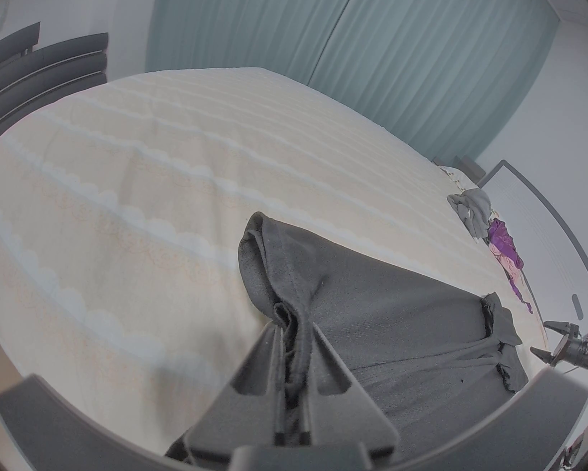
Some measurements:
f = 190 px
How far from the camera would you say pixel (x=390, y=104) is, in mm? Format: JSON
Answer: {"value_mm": 1176}
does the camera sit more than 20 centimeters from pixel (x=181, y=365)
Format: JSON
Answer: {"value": false}
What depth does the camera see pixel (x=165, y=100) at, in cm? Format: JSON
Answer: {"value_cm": 23.9}
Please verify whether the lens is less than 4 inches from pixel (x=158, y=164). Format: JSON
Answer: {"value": false}
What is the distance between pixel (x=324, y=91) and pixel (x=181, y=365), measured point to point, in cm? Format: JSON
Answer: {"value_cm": 167.6}
